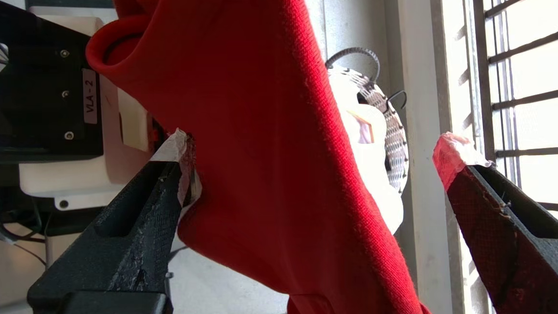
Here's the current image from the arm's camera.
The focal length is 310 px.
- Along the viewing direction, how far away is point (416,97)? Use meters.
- Roughly 0.99 m.
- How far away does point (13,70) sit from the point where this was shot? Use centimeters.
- It's 23 cm away.
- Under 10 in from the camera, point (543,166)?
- No.
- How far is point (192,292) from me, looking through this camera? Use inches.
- Approximately 36 in.
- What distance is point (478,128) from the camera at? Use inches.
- Close to 34 in.
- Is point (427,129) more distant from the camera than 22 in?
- Yes.
